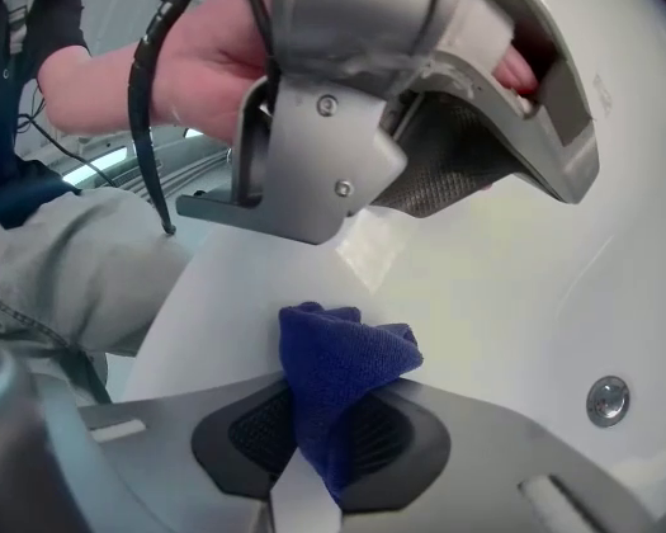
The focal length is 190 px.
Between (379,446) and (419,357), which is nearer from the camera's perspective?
(379,446)

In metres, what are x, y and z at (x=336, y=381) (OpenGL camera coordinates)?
(0.001, -0.039, -0.059)

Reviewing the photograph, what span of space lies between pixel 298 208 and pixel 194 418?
0.264 feet

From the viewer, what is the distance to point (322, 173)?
6.8 cm

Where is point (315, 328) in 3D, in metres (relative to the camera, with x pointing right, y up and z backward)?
(-0.007, -0.023, -0.069)

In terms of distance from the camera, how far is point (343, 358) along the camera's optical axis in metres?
0.062

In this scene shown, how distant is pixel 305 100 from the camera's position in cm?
5.2

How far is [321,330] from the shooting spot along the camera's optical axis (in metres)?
0.068

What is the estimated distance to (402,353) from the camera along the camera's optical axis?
0.066 metres

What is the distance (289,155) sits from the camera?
0.213ft

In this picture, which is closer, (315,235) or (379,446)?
(379,446)

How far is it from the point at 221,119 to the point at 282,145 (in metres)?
0.041

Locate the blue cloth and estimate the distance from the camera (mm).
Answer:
(336,375), 59 mm

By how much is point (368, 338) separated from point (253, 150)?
0.096 m

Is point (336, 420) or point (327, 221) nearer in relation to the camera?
point (336, 420)

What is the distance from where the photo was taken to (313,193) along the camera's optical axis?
7.3 cm

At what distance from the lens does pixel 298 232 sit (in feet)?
0.273

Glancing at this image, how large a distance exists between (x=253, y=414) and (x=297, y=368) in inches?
0.91
